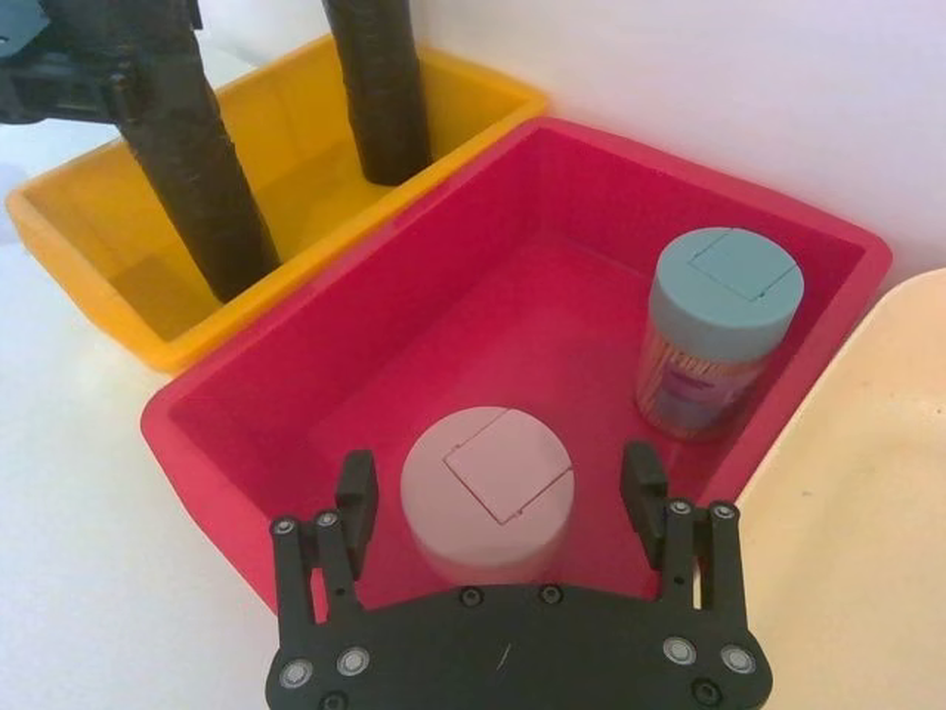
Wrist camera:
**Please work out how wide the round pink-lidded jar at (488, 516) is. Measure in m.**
About 0.049 meters, judging by the image.

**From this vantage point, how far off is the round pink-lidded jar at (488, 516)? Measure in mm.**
I'd say 158 millimeters.

